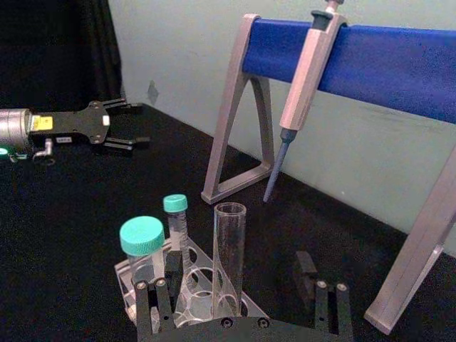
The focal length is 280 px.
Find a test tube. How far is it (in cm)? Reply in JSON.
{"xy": [229, 214], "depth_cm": 15.1}
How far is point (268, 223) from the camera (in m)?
0.425
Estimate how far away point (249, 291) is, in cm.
32.8
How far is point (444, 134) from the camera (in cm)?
33.8
